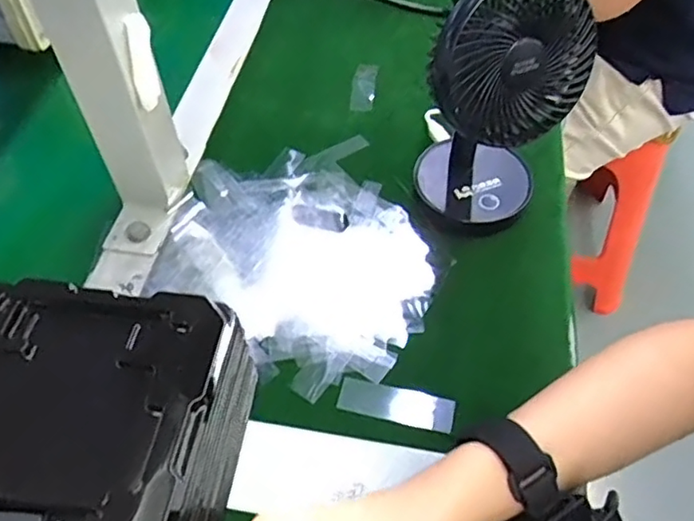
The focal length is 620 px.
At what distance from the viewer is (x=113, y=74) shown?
1.263 feet

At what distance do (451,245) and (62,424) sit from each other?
0.281 metres

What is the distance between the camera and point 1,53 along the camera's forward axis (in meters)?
0.608

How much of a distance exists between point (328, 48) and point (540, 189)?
10.71 inches

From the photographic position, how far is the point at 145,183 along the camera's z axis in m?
0.462

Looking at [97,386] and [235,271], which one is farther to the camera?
[235,271]

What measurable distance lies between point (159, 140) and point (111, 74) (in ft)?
0.212

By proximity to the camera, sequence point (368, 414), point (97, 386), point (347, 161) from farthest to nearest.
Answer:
1. point (347, 161)
2. point (368, 414)
3. point (97, 386)

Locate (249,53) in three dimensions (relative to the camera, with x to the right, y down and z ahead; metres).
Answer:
(-0.095, -0.202, 0.604)

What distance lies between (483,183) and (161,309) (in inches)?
10.37

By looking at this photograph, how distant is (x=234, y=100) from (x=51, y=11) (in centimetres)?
19.9

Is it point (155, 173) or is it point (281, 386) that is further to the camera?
point (155, 173)

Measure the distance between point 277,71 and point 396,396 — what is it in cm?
32.9

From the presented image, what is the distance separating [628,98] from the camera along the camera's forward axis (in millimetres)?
974

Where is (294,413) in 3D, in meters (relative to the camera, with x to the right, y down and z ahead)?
(-0.032, 0.095, 0.389)

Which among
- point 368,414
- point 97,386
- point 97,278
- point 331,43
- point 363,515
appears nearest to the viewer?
point 363,515

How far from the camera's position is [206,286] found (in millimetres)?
447

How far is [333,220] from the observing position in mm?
481

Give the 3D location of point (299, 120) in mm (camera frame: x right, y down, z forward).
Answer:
(-42, -125, 552)

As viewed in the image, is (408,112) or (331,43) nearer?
(408,112)

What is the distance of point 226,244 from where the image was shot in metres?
0.466

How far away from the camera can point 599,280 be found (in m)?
1.633

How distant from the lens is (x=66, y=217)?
68.7cm
